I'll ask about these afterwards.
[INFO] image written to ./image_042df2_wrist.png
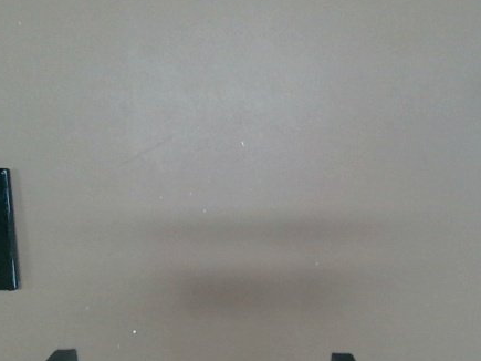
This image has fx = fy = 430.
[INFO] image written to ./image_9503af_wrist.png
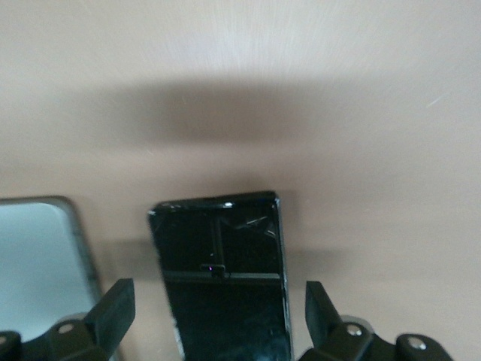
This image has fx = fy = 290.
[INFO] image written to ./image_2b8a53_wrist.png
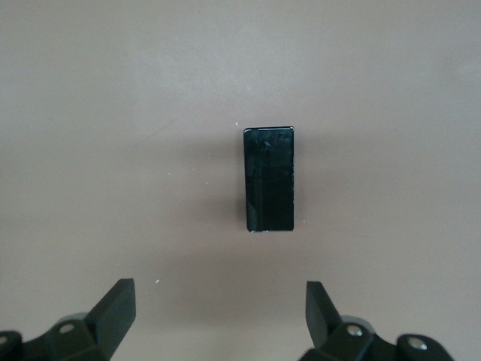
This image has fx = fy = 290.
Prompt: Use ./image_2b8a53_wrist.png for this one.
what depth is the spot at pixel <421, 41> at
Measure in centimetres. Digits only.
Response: 39.3

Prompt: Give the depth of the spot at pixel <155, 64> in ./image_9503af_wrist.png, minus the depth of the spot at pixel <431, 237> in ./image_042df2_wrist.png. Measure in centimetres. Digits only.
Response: -41.0

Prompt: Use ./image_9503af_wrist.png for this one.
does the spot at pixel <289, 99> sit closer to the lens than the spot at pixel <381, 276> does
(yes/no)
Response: Yes

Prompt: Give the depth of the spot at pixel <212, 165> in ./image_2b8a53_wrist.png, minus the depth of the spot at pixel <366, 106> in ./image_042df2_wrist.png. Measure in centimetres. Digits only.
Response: -10.8

